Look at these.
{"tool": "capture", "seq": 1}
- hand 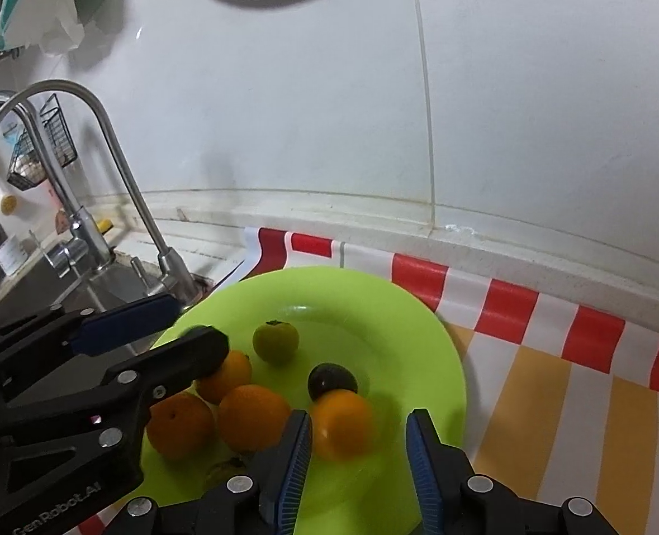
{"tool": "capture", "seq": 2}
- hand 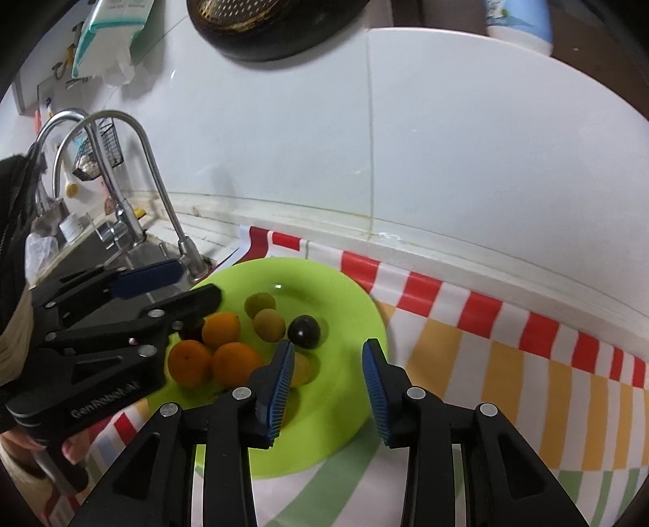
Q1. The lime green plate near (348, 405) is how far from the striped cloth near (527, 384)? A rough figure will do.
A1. They're about 160 millimeters apart.

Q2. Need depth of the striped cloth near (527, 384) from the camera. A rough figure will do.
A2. Approximately 152 millimeters.

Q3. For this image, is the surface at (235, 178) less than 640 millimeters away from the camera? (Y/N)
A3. Y.

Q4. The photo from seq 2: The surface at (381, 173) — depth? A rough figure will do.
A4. That's 205 millimeters.

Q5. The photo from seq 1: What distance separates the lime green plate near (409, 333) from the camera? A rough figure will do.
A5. The camera is 198 millimeters from the lime green plate near (409, 333).

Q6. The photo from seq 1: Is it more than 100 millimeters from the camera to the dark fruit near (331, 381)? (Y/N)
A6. Y.

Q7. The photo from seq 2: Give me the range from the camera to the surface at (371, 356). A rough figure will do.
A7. Close to 102 millimeters.

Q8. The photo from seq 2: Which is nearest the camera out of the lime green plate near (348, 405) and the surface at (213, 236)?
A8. The nearer one is the lime green plate near (348, 405).

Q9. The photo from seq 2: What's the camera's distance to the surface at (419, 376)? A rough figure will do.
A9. The camera is 179 millimeters from the surface at (419, 376).

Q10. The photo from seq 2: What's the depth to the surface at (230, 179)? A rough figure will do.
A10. Roughly 305 millimeters from the viewpoint.

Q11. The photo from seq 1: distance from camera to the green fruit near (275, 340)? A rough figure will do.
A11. Its depth is about 205 millimeters.

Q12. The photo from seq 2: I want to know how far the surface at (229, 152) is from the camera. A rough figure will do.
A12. Estimated at 272 millimeters.

